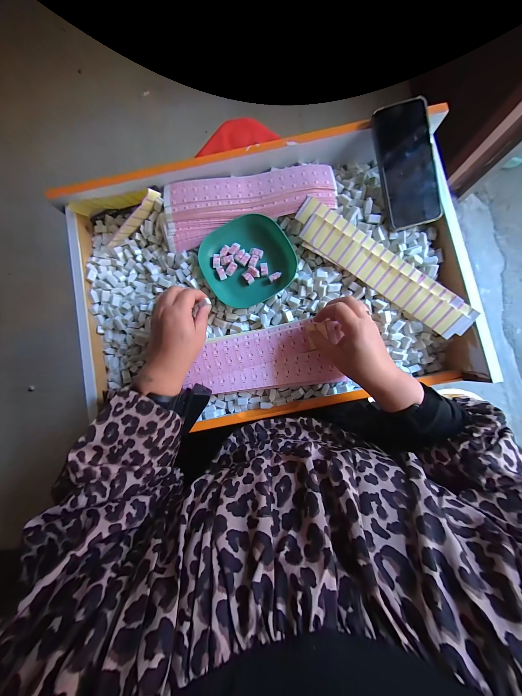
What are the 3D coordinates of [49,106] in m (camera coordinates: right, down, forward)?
(-1.055, -1.210, 1.104)

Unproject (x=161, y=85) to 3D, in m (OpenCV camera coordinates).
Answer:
(-0.439, -1.158, 0.975)

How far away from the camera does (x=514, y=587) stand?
5.25 inches

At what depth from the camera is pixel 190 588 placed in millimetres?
154

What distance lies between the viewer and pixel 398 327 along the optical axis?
0.335 m

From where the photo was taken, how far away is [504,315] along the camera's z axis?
2.911 feet

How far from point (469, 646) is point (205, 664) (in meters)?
0.146

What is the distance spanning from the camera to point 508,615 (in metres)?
0.123

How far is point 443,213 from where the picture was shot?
32.6cm

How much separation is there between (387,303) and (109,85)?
5.465ft

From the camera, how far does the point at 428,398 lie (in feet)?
0.852

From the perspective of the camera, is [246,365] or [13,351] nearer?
[246,365]

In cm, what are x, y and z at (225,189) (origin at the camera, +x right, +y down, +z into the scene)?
(-5.6, -24.8, 34.5)

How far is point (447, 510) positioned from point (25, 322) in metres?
1.760

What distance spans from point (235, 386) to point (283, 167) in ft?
1.199

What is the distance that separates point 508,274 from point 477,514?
118.6 cm

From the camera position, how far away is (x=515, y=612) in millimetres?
124

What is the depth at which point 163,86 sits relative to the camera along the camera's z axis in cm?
97.5

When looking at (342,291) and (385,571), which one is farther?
(342,291)

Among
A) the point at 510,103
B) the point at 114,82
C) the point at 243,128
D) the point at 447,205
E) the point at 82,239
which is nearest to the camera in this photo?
the point at 447,205

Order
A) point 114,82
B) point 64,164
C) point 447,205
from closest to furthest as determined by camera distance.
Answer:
1. point 447,205
2. point 114,82
3. point 64,164

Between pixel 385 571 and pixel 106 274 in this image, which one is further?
pixel 106 274

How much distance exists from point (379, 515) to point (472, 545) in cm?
6.2
